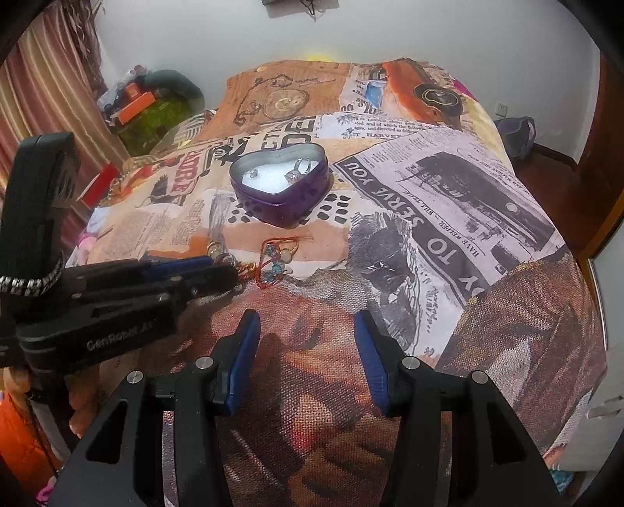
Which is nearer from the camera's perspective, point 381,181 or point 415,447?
point 415,447

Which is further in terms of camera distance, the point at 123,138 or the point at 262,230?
the point at 123,138

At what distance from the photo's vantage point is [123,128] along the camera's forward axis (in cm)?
114.6

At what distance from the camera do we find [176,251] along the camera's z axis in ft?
0.683

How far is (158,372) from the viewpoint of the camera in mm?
123

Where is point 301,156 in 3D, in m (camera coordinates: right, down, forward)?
(-0.003, -0.107, 0.237)

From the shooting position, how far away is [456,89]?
45.3 centimetres

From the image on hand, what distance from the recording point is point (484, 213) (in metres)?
0.165

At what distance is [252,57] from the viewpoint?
1103 millimetres

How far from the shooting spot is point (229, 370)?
7.4 centimetres

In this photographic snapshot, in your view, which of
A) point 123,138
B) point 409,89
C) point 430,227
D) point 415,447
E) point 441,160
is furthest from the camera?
point 123,138

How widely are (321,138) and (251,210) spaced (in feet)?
0.502

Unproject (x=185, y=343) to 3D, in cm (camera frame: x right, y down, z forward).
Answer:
(-7.4, 5.3, 13.2)

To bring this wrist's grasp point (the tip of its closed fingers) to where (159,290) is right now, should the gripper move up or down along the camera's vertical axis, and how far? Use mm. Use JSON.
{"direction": "up", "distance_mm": 21}

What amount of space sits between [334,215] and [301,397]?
0.479 feet

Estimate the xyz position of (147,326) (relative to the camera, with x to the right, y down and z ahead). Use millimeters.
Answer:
(-64, 28, 80)

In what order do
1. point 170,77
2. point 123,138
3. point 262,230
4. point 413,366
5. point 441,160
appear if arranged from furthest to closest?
point 123,138, point 170,77, point 441,160, point 262,230, point 413,366

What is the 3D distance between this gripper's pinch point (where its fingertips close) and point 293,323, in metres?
0.014

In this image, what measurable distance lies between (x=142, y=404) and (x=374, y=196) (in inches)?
8.65

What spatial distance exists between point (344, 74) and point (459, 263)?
747 millimetres

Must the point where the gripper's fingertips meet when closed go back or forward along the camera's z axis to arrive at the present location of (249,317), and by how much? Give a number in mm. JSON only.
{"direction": "back", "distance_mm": 18}

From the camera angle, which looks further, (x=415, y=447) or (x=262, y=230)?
(x=262, y=230)

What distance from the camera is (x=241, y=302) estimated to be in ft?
0.500

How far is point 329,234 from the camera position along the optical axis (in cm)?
19.2

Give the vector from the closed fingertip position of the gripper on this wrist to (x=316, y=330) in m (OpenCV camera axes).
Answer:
(0.006, 0.006, 0.008)

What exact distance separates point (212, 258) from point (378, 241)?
0.133 m

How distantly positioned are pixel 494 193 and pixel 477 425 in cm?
22.1
